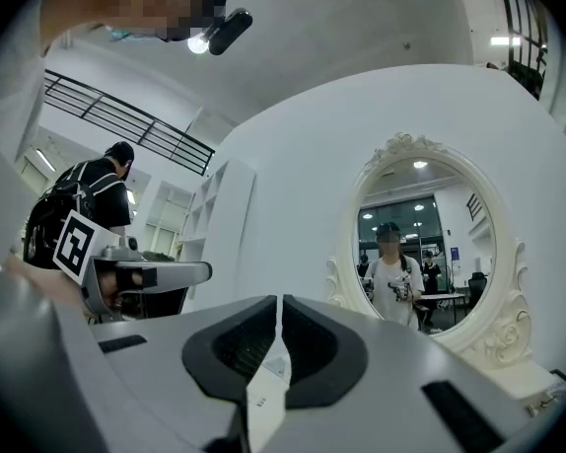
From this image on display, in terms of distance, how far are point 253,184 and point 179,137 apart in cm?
319.1

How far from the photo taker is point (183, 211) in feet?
11.27

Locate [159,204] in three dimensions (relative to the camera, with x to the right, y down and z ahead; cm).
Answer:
(-316.6, -53.9, 315.6)

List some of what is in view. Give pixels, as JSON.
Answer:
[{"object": "mirror", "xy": [427, 261]}]

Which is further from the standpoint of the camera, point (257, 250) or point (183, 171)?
point (183, 171)

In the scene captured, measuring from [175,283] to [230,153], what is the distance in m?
2.39

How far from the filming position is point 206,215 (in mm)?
1065

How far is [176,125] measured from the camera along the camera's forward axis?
282.7cm

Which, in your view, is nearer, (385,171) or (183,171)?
(385,171)

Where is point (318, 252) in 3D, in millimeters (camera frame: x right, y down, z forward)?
(146, 105, 593)

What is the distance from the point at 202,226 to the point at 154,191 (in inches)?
86.78

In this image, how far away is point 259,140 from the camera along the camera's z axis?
1428mm

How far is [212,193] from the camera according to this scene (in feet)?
3.62

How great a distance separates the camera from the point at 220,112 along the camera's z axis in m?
3.72

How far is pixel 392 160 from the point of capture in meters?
0.44

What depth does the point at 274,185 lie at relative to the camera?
959 millimetres

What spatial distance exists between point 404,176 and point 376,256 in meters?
0.31

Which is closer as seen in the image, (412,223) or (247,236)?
(412,223)
